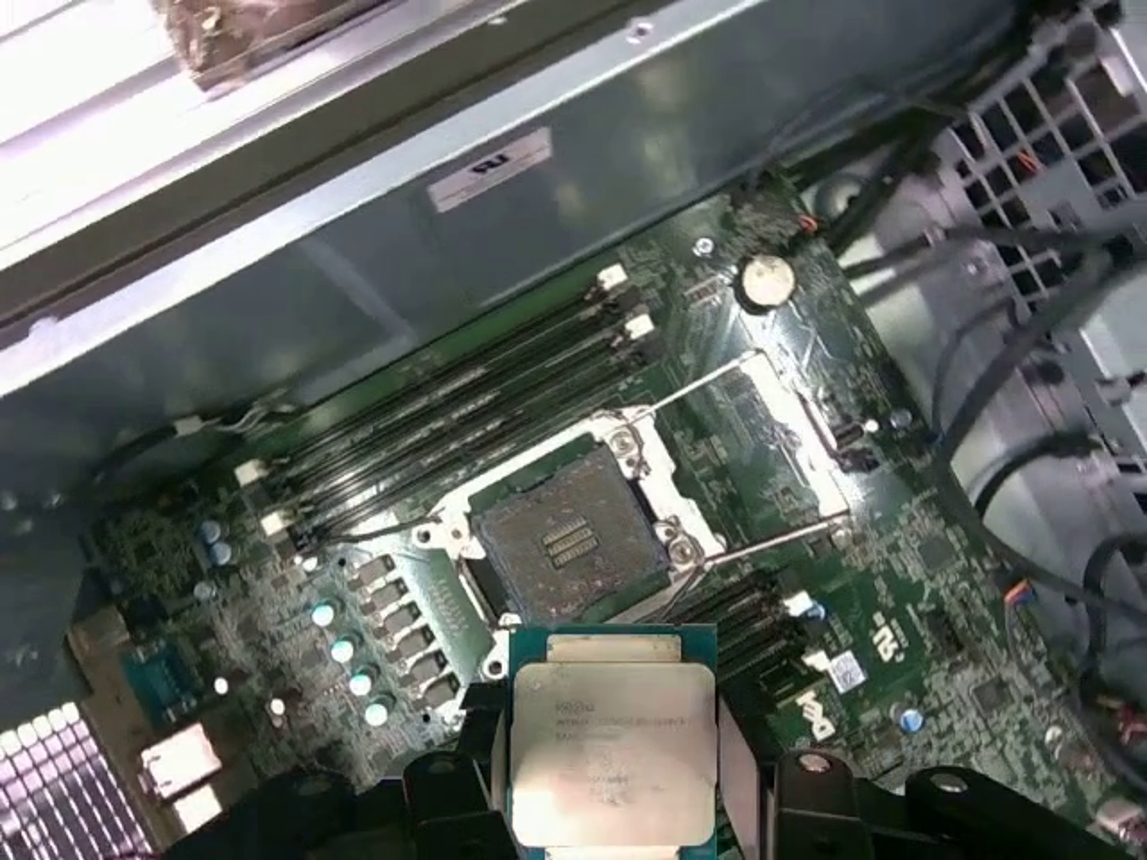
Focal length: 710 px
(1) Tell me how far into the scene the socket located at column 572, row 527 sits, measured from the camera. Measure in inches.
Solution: 10.6 inches.
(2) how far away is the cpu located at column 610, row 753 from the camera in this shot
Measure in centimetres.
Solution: 14.4 centimetres.
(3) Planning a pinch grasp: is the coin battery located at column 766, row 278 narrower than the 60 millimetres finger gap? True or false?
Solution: True.
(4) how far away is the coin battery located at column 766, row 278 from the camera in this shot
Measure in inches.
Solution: 10.7 inches.
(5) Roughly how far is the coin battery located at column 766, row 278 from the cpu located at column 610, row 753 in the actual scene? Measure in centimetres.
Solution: 19.1 centimetres.
